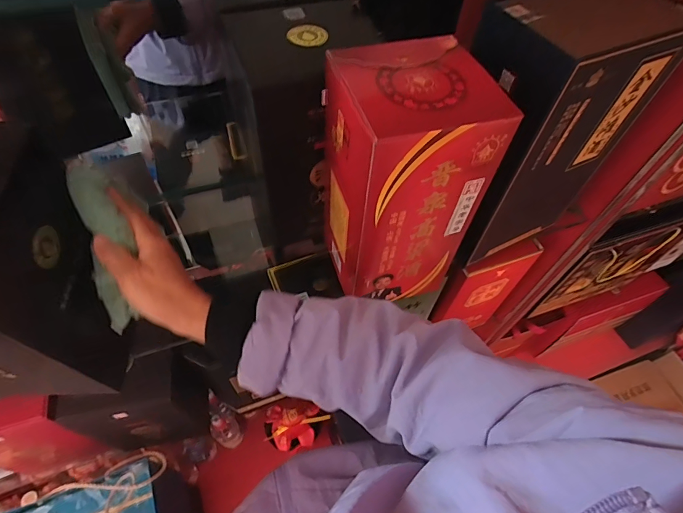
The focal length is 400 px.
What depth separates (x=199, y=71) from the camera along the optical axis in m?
0.888

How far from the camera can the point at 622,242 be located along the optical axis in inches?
30.55

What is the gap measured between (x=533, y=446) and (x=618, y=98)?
375 millimetres

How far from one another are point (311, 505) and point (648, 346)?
158.8 cm

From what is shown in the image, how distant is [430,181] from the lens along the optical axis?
33.9 centimetres

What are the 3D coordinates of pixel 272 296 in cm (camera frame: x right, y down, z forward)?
(-6.2, 3.6, 35.6)

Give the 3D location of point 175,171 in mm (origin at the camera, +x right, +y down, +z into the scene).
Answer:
(-358, -184, 856)

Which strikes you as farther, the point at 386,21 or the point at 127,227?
the point at 386,21

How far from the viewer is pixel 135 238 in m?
0.346

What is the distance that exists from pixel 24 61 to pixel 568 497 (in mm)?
695

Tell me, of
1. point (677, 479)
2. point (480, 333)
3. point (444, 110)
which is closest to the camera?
point (677, 479)

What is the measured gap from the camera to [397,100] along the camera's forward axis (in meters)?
0.311

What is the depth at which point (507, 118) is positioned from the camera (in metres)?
0.309

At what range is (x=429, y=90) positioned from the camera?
12.62 inches

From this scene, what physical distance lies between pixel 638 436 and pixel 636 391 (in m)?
1.600

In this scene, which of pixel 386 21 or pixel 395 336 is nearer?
pixel 395 336

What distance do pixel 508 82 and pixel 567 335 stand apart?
1.077m

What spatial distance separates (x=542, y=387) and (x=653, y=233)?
2.355 feet

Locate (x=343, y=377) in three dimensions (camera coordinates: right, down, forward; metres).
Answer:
(0.001, 0.101, 0.332)

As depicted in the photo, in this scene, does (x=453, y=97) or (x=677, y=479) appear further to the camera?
(x=453, y=97)

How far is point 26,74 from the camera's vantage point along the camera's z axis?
0.511m

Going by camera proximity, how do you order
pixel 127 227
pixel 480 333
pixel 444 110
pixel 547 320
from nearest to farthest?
pixel 444 110
pixel 127 227
pixel 480 333
pixel 547 320

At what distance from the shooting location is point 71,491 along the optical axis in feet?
2.084
